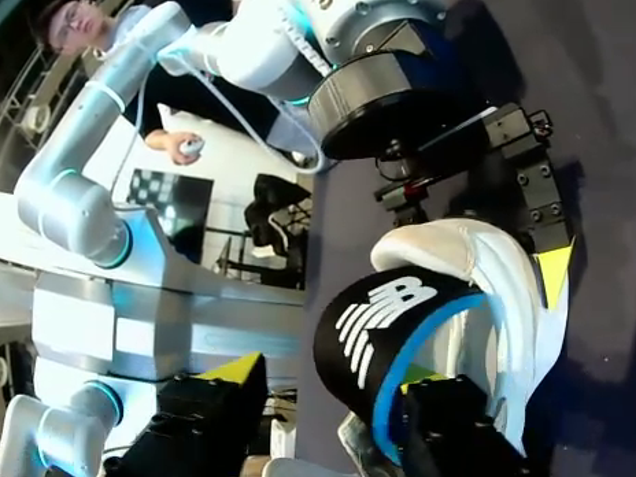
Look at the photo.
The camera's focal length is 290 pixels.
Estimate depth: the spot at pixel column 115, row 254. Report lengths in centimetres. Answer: Approx. 53.5 centimetres
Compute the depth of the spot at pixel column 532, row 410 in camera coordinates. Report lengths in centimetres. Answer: Approx. 12.6 centimetres
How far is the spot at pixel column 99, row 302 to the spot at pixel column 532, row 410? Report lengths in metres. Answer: Approx. 0.701 metres
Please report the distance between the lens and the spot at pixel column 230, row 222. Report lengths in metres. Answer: Approx. 2.883 metres
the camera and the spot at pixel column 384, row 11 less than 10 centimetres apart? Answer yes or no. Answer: No
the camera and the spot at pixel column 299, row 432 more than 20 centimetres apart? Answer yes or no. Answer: Yes
